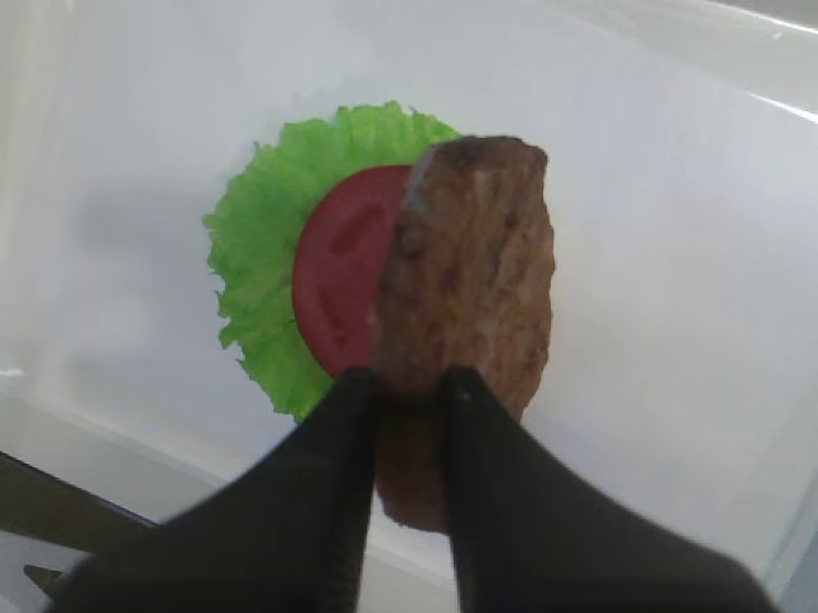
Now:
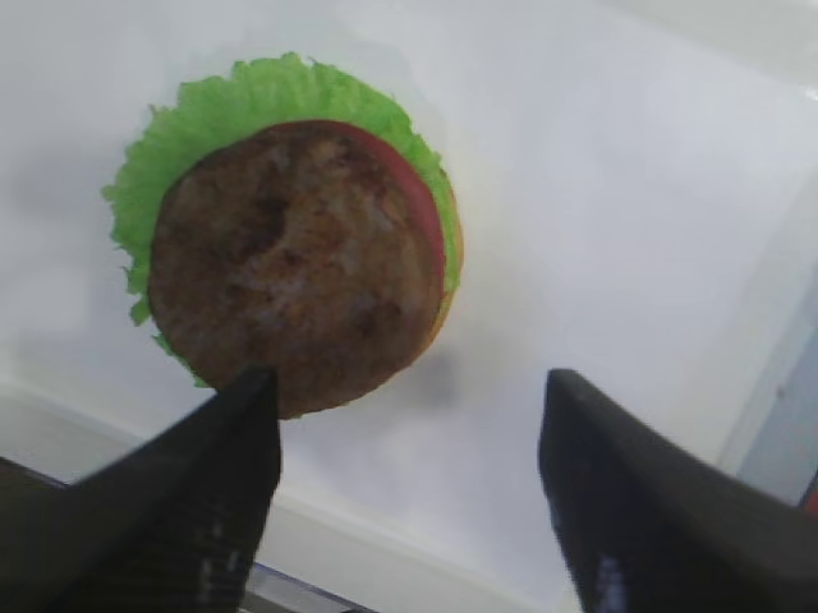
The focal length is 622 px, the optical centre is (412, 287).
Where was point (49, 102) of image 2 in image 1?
[158, 134]
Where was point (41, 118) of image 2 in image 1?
[150, 148]
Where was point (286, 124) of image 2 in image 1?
[384, 168]
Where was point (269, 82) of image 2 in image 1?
[368, 127]
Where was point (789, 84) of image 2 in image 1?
out of view
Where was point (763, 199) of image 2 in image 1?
out of view
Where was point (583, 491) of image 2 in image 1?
on the gripper
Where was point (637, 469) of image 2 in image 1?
on the gripper
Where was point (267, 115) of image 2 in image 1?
[364, 158]
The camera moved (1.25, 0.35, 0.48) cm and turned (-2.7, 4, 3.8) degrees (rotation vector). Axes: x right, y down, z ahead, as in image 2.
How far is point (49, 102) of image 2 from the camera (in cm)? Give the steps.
Match in image 1: (158, 134)
Lens distortion: small
Without the rotation = (158, 134) rotated by (2.7, -4, -3.8) degrees = (91, 117)
Shift in x = 91 - 49 = 42 px
Pixels from centre = 91 - 412 = -321 px
Depth = (focal length × move right - pixels from centre × move ahead) / shift = (622 × 1.25 - (-321) × 0.48) / 42 = (777.5 - (-154.08)) / 42 = 931.58 / 42 = 22.2 cm
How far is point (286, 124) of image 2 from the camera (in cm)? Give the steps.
Match in image 1: (384, 168)
Lens distortion: small
Without the rotation = (384, 168) rotated by (2.7, -4, -3.8) degrees = (331, 140)
Shift in x = 331 - 286 = 45 px
Pixels from centre = 331 - 412 = -81 px
Depth = (focal length × move right - pixels from centre × move ahead) / shift = (622 × 1.25 - (-81) × 0.48) / 45 = (777.5 - (-38.88)) / 45 = 816.38 / 45 = 18.1 cm
